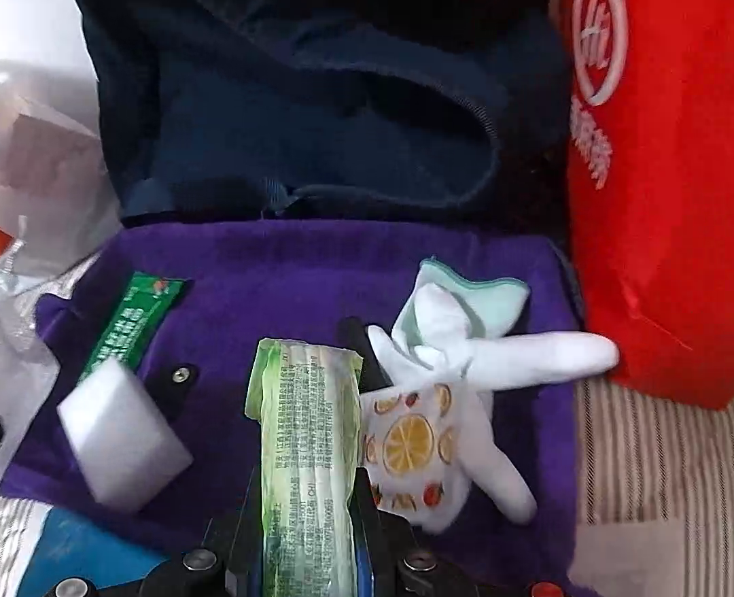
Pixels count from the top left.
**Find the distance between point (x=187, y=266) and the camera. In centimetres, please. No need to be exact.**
Its depth is about 30 centimetres.

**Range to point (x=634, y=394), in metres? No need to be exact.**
I'd estimate 0.20 metres.

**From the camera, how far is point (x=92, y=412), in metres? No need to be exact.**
It's roughly 0.19 metres from the lens.

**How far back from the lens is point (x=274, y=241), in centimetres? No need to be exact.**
Maybe 28 centimetres.

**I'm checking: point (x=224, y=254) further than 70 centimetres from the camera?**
no

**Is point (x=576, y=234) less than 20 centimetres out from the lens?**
no

